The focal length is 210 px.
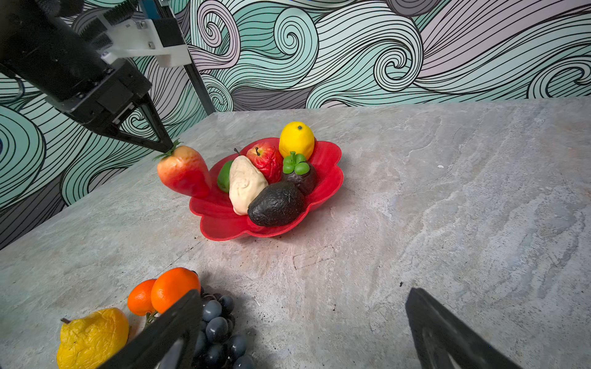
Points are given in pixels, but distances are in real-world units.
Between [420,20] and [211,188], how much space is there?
1.823 ft

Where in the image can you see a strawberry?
[184, 172]

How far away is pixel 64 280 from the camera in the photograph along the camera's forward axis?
33.5 cm

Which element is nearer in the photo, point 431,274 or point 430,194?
point 431,274

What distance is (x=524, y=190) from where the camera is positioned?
0.277 metres

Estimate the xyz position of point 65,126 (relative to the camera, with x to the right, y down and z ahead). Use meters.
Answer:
(-0.624, -0.134, 0.542)

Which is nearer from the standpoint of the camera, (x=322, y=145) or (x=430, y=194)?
(x=430, y=194)

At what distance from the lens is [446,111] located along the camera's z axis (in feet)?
1.548

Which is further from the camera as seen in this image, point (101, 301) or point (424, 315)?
point (101, 301)

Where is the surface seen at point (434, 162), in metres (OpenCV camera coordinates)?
(0.222, -0.031, 0.355)

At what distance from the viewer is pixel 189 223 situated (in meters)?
0.372

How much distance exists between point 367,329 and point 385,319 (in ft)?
0.067

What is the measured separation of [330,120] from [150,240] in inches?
18.60

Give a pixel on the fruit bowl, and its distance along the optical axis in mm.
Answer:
[220,224], 307 mm

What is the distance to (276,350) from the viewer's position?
20.3 cm

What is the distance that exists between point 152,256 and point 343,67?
60.1cm

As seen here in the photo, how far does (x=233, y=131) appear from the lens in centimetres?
66.0

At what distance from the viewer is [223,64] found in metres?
0.747

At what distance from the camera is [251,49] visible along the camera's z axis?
2.202ft
